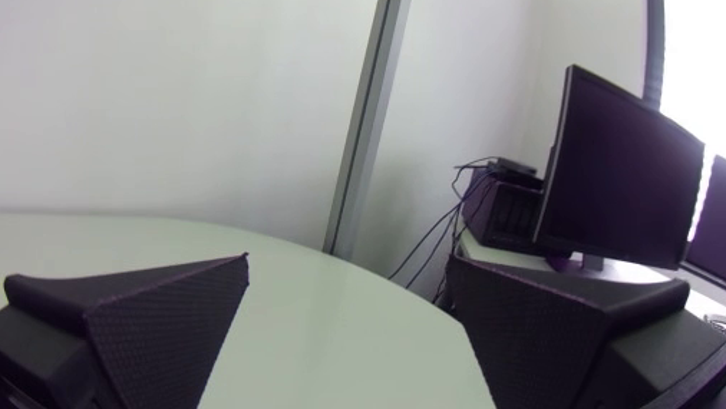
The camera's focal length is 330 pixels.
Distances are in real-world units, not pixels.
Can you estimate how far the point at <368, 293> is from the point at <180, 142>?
About 50.5 cm.
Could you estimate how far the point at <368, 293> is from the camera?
About 57.2 cm.
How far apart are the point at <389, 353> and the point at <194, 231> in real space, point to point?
About 45.9 cm.
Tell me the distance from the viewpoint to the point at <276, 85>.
About 72.0 cm.
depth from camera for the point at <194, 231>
About 61.9 cm.
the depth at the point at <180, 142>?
About 62.7 cm.
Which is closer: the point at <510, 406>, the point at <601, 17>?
The point at <510, 406>.
